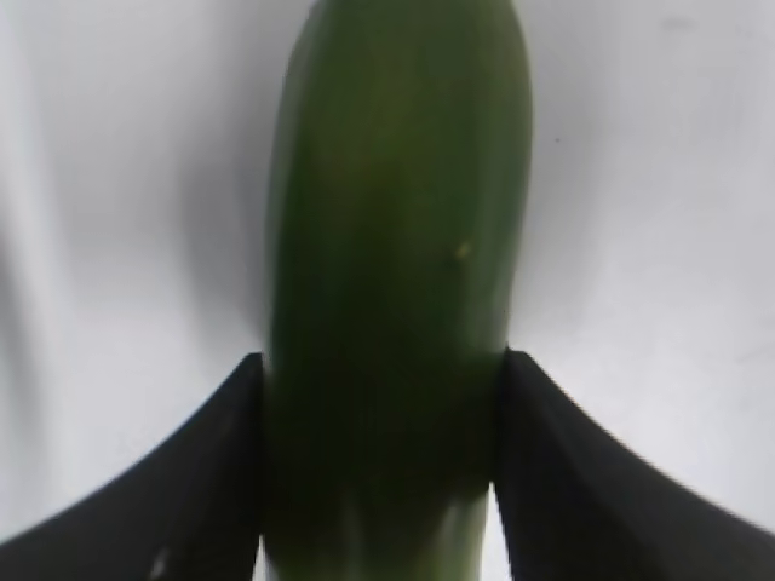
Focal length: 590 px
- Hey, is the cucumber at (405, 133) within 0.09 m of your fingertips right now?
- Yes
